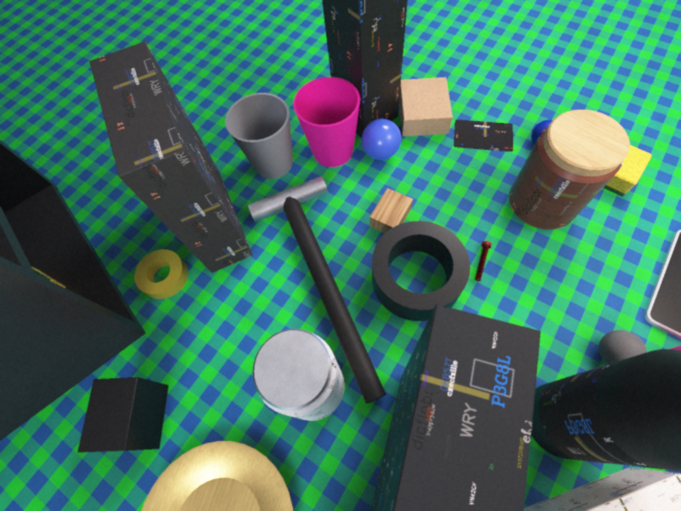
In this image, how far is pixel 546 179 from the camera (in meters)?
0.443

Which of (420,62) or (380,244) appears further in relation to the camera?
(420,62)

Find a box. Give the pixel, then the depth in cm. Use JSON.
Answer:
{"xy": [123, 415], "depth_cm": 39.1}

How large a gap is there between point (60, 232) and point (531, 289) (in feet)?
2.111

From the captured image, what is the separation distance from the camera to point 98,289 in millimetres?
515

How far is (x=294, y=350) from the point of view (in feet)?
1.108

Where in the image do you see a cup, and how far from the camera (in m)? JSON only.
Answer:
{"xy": [260, 124], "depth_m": 0.569}

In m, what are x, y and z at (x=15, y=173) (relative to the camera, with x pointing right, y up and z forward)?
(-0.455, 0.115, 0.551)

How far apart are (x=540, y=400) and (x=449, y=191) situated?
0.953 ft

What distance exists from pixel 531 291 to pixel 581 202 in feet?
0.390

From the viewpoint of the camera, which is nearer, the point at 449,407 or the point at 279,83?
the point at 449,407

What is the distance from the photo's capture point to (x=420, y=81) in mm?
602

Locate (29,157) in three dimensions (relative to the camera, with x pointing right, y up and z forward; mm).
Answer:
(-507, 160, 640)

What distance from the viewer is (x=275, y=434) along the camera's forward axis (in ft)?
1.439

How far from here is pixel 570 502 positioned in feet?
1.181

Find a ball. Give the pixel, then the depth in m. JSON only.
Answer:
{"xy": [381, 139], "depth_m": 0.540}

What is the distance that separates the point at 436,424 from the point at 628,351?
0.339 m

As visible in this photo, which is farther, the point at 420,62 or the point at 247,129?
the point at 420,62

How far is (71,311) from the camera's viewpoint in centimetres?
38.7

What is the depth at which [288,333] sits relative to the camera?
1.130 feet
